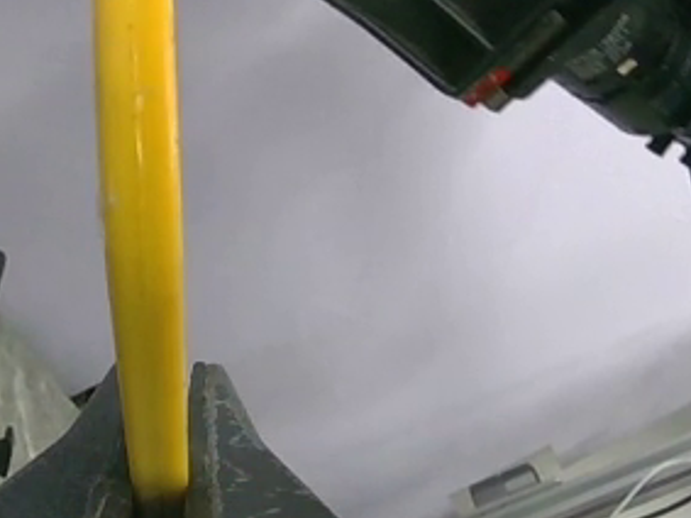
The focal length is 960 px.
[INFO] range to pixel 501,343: 32.6 inches
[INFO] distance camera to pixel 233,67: 26.2 inches
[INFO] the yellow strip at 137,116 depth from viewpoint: 3.0 inches
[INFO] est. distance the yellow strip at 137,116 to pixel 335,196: 25.8 inches
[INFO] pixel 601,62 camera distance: 16.0 inches
